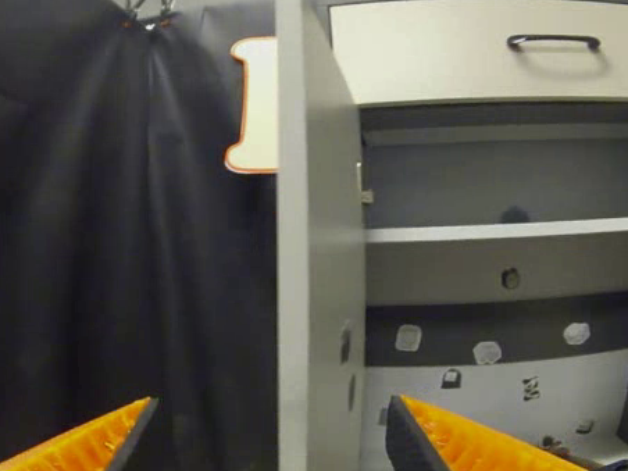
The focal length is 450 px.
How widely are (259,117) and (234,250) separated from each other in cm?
28.1

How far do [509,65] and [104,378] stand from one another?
2.456ft

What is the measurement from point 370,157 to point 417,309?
0.294 m

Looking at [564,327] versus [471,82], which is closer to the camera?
[471,82]

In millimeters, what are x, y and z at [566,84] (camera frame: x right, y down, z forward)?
(287, -183, 412)

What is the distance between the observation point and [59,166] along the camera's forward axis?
57.6 cm

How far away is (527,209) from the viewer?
0.672 metres

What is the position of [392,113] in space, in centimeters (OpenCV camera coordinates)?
(8.9, -15.2, 47.1)

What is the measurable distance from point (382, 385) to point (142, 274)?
0.480 meters

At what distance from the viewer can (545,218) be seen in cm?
66.7

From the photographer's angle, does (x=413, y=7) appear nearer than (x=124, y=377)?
Yes

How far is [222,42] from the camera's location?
823mm

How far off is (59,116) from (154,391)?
572mm

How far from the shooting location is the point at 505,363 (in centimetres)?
68.1

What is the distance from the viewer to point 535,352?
67.1 cm

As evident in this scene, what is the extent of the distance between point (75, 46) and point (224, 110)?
0.316 metres

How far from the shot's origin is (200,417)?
800mm

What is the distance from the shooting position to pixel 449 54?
438 mm

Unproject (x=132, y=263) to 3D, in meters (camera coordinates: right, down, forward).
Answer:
(-0.319, 0.060, 0.737)

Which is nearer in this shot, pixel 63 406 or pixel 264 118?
pixel 63 406

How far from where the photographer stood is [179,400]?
0.779 metres
